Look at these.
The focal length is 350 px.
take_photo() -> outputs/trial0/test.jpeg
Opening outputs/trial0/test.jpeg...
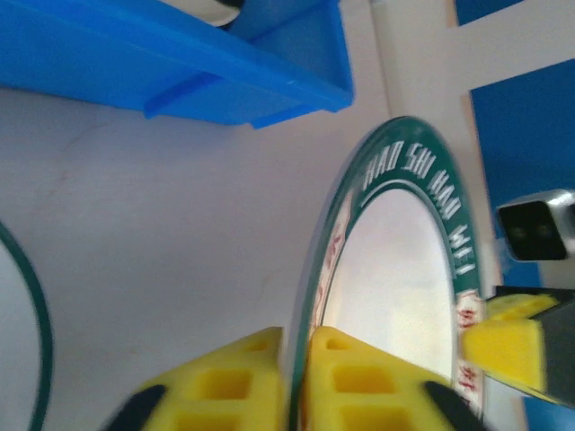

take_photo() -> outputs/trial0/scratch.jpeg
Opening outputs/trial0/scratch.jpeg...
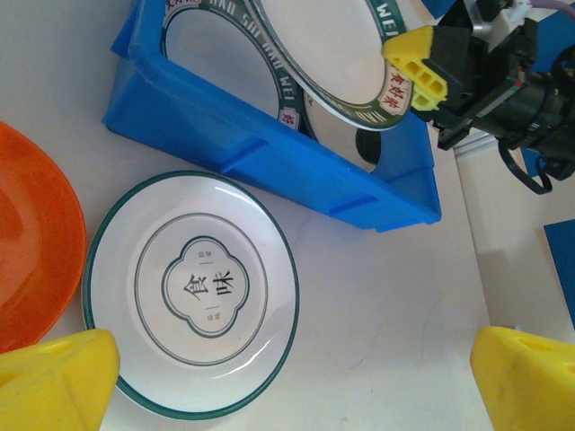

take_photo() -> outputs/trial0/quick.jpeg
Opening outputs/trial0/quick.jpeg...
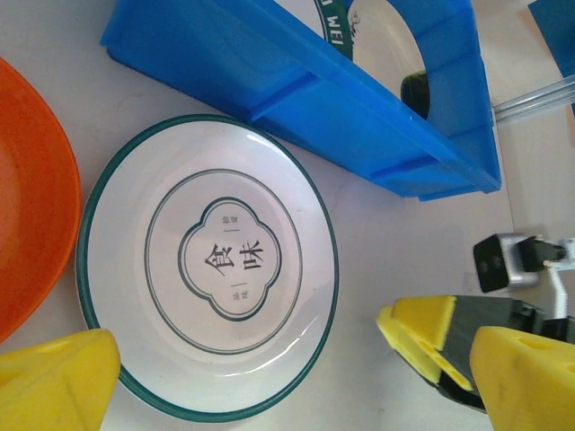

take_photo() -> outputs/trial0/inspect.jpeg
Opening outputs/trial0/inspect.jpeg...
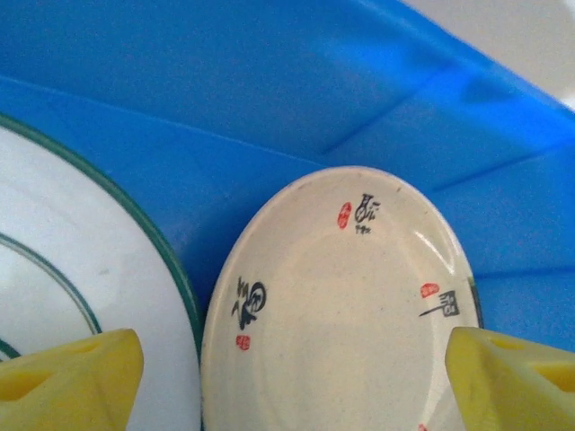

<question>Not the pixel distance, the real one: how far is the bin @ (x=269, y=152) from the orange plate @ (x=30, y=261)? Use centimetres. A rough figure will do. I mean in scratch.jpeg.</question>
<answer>Measured point to point, the bin @ (x=269, y=152) and the orange plate @ (x=30, y=261) are 17 centimeters apart.</answer>
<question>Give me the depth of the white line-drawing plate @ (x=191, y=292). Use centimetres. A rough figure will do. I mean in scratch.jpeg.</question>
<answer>The depth of the white line-drawing plate @ (x=191, y=292) is 26 centimeters.</answer>
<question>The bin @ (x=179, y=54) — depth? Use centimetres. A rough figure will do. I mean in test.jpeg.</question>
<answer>The bin @ (x=179, y=54) sits 12 centimeters from the camera.</answer>
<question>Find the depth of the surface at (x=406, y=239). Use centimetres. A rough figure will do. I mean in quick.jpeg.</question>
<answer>The surface at (x=406, y=239) has a depth from the camera of 39 centimeters.</answer>
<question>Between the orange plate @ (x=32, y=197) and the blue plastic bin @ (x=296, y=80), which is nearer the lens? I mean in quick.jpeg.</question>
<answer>Comparing the blue plastic bin @ (x=296, y=80) with the orange plate @ (x=32, y=197), the nearer to the camera is the orange plate.</answer>
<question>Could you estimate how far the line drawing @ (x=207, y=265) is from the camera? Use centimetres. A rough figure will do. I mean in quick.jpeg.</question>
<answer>Relative to the camera, the line drawing @ (x=207, y=265) sits at a depth of 21 centimeters.</answer>
